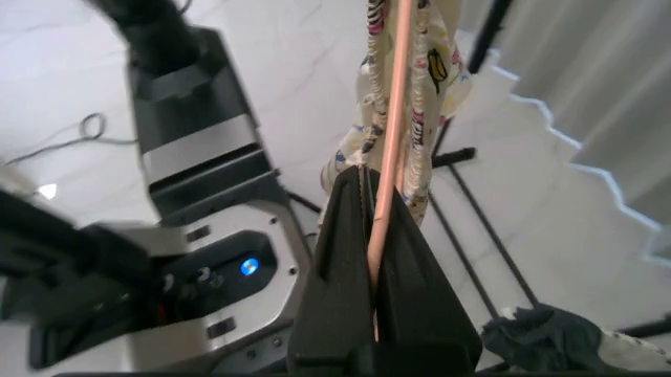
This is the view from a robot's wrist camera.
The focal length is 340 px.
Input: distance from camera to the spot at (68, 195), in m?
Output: Looks like 1.170 metres.
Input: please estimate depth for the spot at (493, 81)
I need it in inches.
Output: That's 62.5 inches.
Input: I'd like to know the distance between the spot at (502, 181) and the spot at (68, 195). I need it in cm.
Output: The distance is about 159.4 centimetres.
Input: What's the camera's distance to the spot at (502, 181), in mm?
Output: The camera is 1294 millimetres from the spot at (502, 181).
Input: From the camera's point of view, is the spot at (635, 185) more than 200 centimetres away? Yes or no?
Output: no
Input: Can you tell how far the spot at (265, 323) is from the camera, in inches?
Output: Approximately 12.5 inches.
